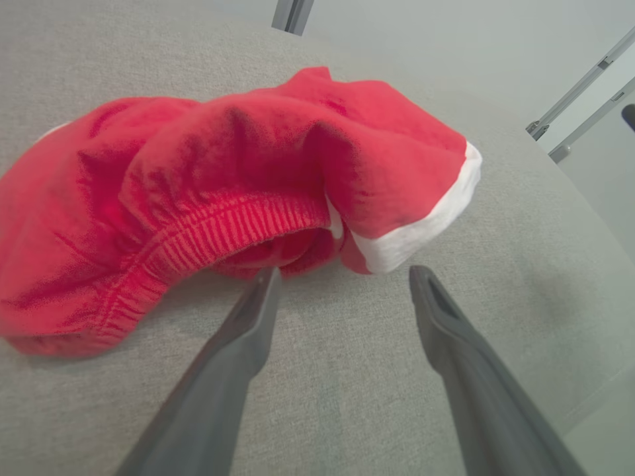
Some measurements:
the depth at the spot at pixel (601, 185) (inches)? 37 in.
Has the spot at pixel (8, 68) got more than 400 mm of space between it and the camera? No.
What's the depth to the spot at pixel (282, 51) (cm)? 35 cm.
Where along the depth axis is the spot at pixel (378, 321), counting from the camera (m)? 0.20 m.
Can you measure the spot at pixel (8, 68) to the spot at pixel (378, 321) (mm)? 266 mm.
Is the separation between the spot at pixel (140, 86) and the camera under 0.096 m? No.
